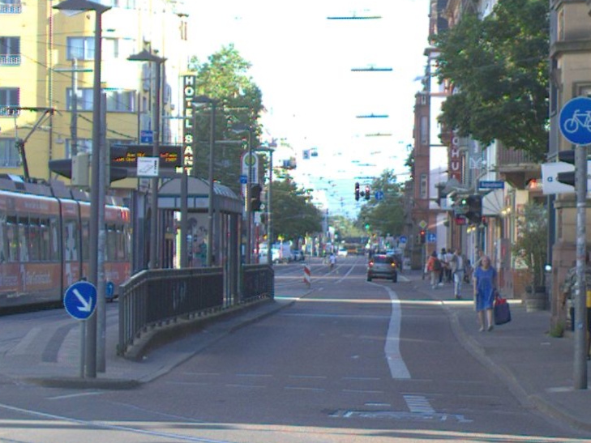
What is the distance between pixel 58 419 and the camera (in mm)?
23739

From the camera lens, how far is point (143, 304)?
123 feet

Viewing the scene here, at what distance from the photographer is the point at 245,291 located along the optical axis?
59.5 meters

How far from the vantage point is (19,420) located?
2374 cm
